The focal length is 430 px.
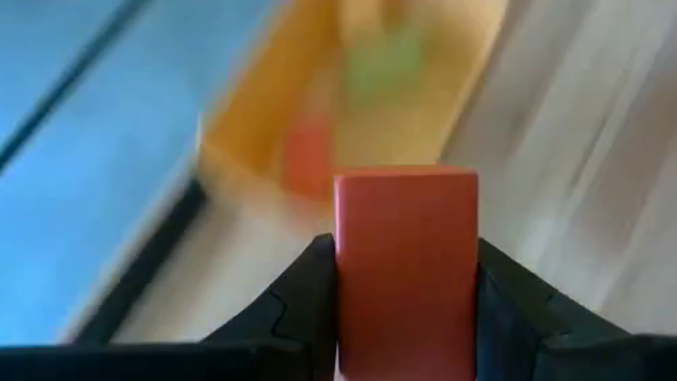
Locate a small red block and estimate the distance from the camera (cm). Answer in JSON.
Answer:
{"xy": [405, 221], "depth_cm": 8.9}

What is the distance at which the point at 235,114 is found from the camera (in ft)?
0.90

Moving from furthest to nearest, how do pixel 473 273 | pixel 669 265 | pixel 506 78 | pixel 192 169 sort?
pixel 192 169 → pixel 506 78 → pixel 669 265 → pixel 473 273

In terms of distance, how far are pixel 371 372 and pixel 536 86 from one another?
284 mm

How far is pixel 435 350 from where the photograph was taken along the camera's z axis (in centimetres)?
8.9

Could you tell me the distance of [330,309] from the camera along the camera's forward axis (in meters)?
0.08

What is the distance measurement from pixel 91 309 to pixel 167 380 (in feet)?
1.11

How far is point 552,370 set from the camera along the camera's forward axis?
6.0 cm

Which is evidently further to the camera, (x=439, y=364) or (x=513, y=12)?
(x=513, y=12)

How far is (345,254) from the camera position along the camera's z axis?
90 millimetres

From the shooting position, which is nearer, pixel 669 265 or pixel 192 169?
pixel 669 265

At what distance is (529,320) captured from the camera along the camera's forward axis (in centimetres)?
6.6

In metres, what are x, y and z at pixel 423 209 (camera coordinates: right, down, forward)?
(0.018, 0.004, 0.088)

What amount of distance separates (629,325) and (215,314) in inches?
10.59

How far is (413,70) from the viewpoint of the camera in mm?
333

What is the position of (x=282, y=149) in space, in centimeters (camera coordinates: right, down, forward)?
(-4.0, -3.0, 31.5)

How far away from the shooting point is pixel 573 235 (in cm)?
27.3

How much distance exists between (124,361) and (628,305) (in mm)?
297
